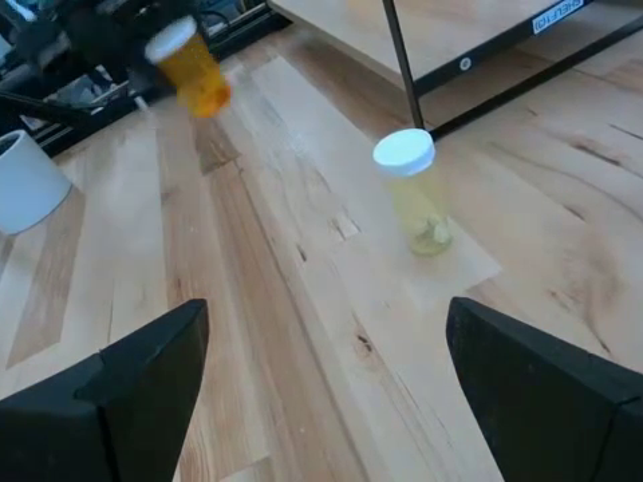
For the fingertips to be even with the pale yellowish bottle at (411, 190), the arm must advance 3.8 inches.
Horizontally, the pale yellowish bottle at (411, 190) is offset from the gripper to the right.
